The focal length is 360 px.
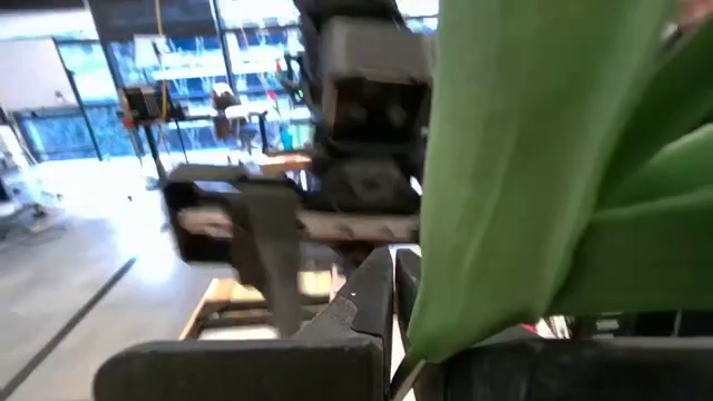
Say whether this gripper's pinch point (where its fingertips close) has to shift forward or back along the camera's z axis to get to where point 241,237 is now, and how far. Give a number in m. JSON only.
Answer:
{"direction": "forward", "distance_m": 0.051}

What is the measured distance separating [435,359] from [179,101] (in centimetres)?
440.4

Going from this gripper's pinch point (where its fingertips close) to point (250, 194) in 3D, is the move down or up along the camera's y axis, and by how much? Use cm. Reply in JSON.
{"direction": "up", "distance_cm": 2.3}

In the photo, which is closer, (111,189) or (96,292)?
(96,292)

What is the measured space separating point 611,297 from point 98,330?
8.236 ft

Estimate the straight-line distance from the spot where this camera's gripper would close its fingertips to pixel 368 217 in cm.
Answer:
5.8

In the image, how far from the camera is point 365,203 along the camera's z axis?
165mm

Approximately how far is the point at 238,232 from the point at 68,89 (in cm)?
513.8

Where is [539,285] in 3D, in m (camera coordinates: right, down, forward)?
(0.030, 0.014, 0.060)

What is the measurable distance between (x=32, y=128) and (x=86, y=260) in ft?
8.048

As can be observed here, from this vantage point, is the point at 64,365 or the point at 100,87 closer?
the point at 64,365

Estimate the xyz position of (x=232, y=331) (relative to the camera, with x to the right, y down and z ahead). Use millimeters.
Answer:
(-269, 269, 756)

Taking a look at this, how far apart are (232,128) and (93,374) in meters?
2.775

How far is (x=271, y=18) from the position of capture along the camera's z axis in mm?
4011

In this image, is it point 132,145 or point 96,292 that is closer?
point 96,292

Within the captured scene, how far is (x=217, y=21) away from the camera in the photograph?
3.935 metres

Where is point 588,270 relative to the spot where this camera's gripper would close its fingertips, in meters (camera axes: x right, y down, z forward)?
(0.028, -0.008, -0.050)

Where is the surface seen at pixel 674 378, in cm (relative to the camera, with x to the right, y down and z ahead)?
(3.1, 1.7, 3.5)

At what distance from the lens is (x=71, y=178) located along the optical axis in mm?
4064

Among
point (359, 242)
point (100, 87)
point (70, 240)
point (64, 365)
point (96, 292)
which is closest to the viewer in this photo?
point (359, 242)

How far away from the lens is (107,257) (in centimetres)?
266.2

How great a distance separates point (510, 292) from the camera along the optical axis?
61 millimetres

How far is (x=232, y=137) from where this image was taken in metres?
3.970

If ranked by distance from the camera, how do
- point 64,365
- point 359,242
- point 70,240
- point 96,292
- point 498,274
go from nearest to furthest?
point 498,274
point 359,242
point 64,365
point 96,292
point 70,240

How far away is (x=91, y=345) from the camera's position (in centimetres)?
185.3

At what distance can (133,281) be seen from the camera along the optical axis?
93.60 inches

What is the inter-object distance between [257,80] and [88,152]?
2.134 m
